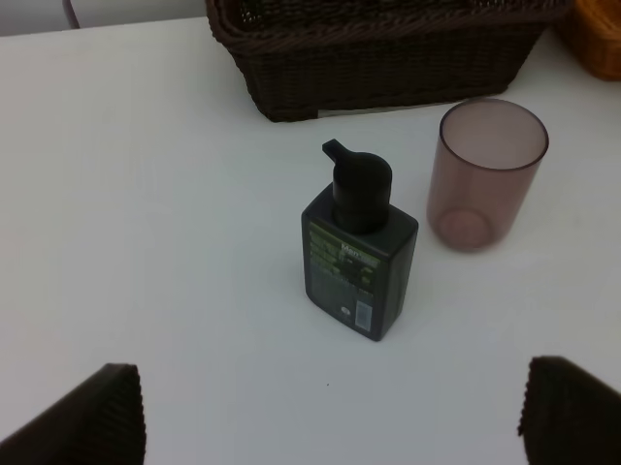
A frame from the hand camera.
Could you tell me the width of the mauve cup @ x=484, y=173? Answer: Something like 0.066 m.
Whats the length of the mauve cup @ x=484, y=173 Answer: About 0.112 m.
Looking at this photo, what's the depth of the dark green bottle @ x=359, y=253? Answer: Approximately 0.328 m.
